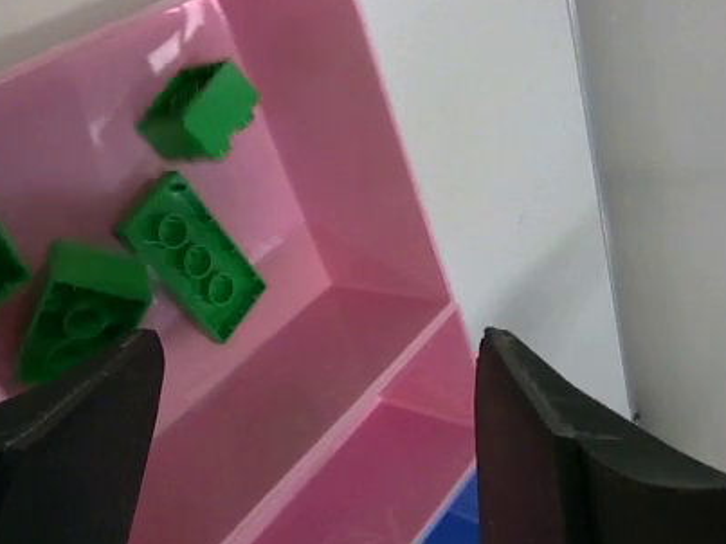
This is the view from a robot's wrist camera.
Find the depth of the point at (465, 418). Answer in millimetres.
334 millimeters.
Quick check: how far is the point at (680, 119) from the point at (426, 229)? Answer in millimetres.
368 millimeters.
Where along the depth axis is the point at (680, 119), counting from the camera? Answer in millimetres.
556 millimeters.
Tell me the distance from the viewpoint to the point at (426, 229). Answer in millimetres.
278 millimeters.
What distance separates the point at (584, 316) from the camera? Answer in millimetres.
553 millimeters.
